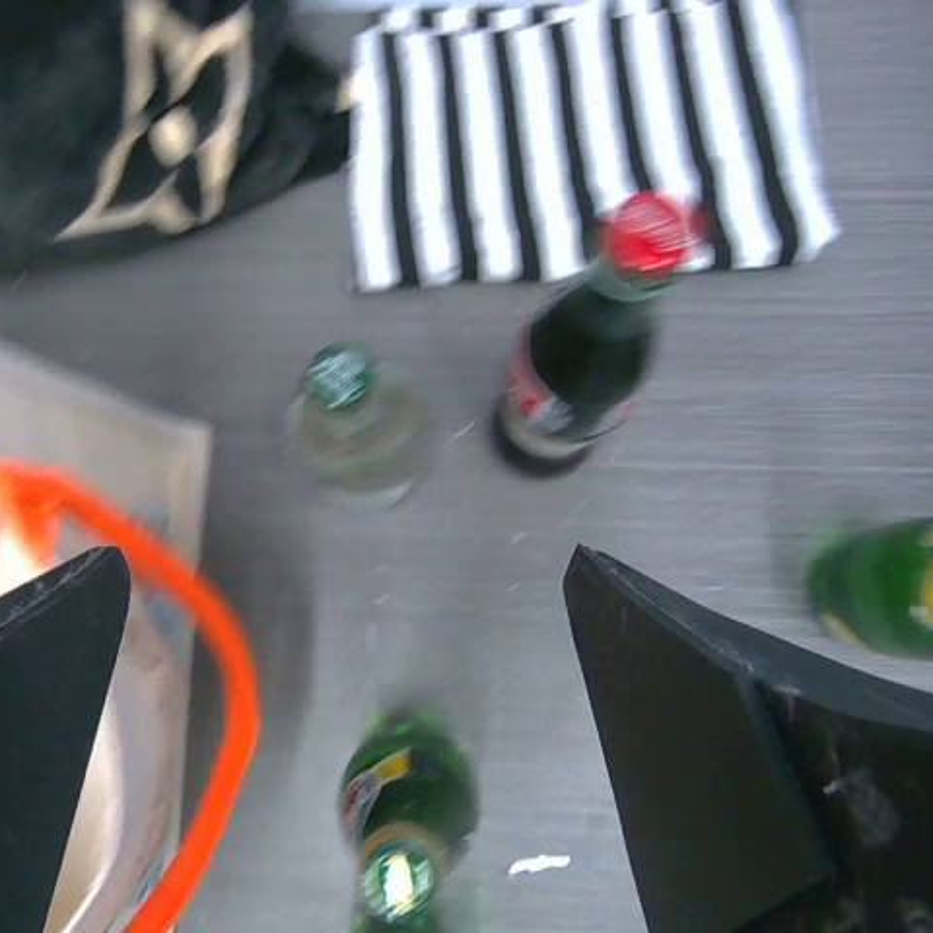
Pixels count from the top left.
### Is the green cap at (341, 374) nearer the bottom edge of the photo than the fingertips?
No.

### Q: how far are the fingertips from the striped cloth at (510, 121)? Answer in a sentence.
From the end effector fingertips to the striped cloth at (510, 121) it is 0.436 meters.

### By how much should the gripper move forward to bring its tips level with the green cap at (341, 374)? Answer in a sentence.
The approach-axis offset between the TCP and the green cap at (341, 374) is 0.142 meters.

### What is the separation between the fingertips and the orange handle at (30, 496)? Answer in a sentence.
The gap between the jaw tips and the orange handle at (30, 496) is about 0.125 meters.

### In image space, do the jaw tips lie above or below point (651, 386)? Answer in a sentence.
The jaw tips appear below point (651, 386) in the image.

